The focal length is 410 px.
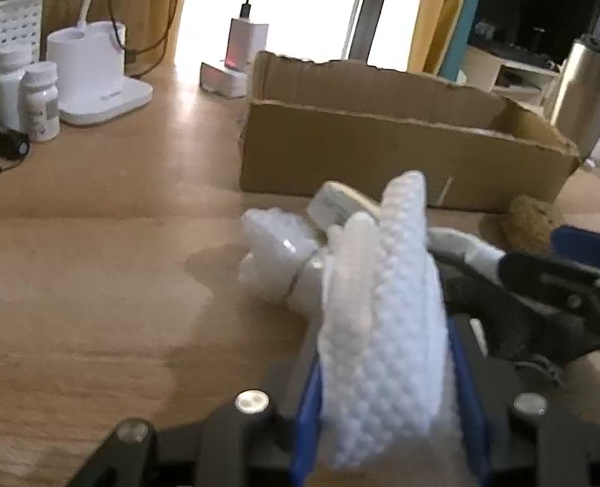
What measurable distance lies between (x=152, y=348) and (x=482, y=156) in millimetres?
235

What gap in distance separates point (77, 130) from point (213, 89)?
16.6 cm

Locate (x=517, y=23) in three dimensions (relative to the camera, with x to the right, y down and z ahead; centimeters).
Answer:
(100.7, -108.2, 155.5)

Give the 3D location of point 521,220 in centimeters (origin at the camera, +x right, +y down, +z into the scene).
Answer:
(15.1, -1.5, 24.9)

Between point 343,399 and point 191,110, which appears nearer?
point 343,399

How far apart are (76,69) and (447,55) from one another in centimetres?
110.2

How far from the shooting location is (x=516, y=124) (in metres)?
0.350

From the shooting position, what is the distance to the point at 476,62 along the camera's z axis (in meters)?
1.203

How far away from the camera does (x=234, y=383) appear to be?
0.535 ft

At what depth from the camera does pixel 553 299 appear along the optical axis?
130 millimetres

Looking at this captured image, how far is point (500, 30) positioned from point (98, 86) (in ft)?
6.090

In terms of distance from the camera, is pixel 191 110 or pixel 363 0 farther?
pixel 363 0

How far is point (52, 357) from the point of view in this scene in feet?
0.505

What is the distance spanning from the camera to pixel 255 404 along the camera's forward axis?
0.081 m

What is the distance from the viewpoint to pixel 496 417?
0.227 feet

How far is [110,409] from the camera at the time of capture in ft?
0.469

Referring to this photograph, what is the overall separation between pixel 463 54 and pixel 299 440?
1.361 m

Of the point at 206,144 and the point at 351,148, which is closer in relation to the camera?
the point at 351,148

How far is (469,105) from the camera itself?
356 mm

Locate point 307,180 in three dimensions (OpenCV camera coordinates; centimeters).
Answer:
(0.5, -4.2, 27.1)

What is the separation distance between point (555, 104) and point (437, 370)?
49.7 centimetres

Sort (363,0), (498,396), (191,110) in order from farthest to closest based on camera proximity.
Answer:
(363,0) → (191,110) → (498,396)

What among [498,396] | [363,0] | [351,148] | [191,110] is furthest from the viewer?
[363,0]
